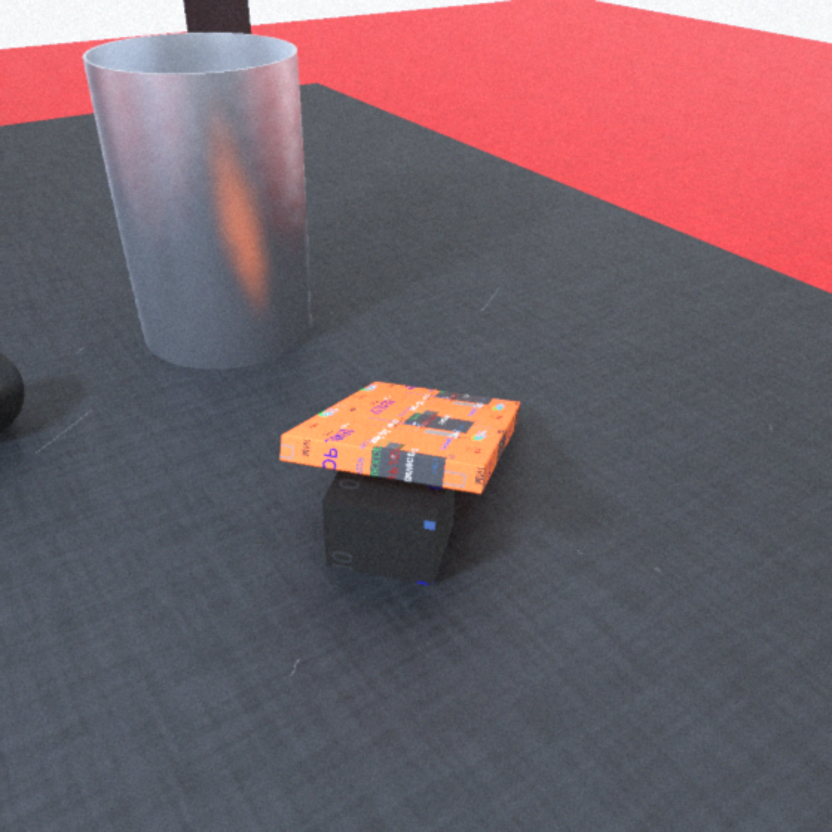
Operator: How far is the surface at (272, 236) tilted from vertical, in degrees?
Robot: 1
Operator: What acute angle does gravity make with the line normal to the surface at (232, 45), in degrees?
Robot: 90
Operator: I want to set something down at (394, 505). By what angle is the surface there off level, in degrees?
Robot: 2
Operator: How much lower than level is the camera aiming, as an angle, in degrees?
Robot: 34
